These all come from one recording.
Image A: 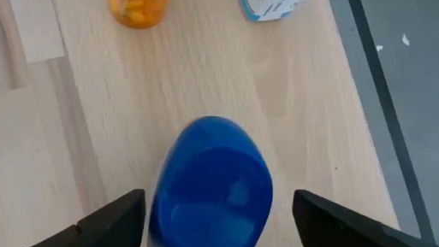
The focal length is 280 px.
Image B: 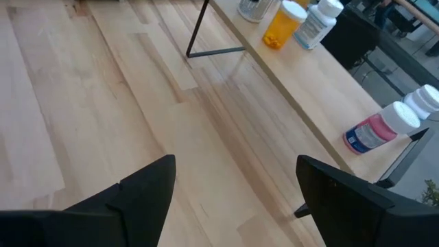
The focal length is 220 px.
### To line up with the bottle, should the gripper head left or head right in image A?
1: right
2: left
2: left

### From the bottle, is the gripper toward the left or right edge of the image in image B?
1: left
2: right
1: left

